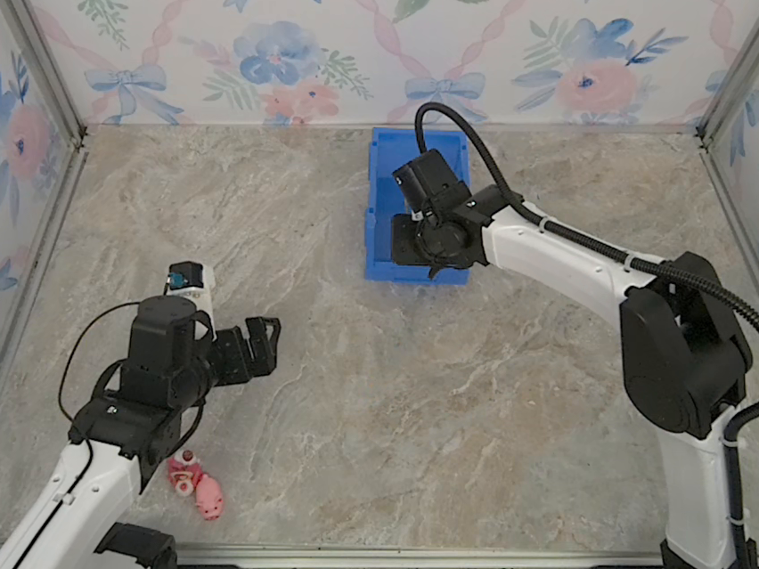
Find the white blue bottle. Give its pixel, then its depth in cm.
(188, 279), 74.3 cm
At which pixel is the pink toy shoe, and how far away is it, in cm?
(183, 472), 80.6 cm
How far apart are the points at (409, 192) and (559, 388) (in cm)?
37.2
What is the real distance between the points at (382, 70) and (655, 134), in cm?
51.8
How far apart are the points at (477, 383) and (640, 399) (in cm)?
37.1
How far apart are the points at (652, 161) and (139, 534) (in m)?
0.988
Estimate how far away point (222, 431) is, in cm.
88.1
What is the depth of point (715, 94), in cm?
119.7
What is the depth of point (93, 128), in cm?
124.4
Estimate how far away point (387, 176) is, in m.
1.134
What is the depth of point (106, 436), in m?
0.576
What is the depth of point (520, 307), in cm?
99.7
